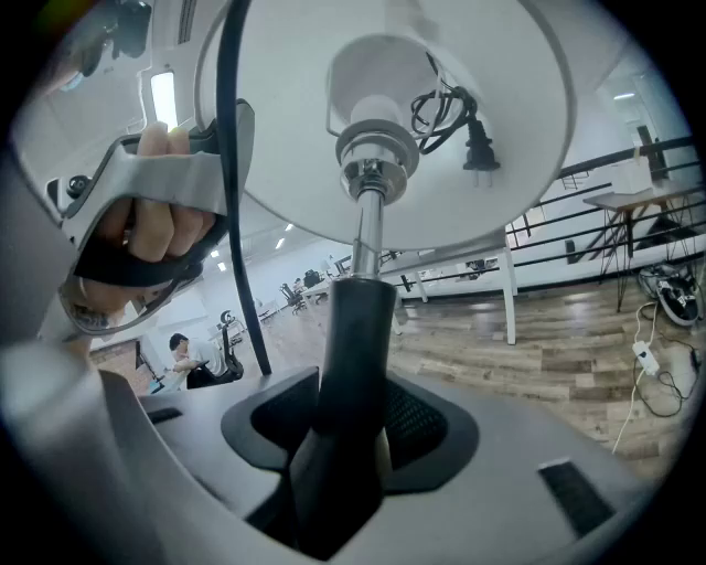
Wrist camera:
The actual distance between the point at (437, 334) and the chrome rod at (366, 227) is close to 1.68 meters.
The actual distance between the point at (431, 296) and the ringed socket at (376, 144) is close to 2.30 meters.
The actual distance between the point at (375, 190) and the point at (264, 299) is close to 5.32 meters.
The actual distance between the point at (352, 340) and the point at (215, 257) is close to 5.53 meters.
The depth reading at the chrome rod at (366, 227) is 0.09 meters.
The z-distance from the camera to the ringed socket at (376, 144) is 0.10 meters.
